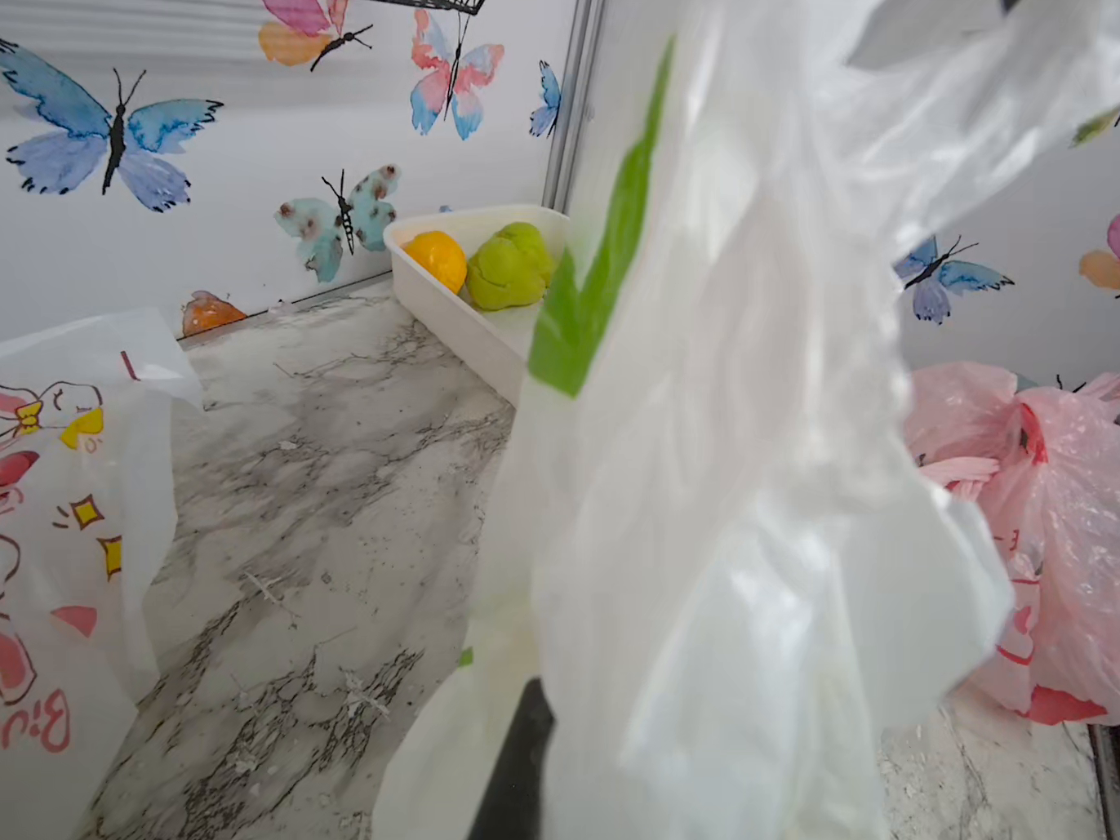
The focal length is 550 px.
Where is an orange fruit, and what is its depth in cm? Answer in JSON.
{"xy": [437, 258], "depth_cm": 54.5}
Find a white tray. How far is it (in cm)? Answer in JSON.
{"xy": [458, 317], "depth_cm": 48.7}
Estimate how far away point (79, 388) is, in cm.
34.7
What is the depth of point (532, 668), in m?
0.073
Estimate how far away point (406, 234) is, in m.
0.567
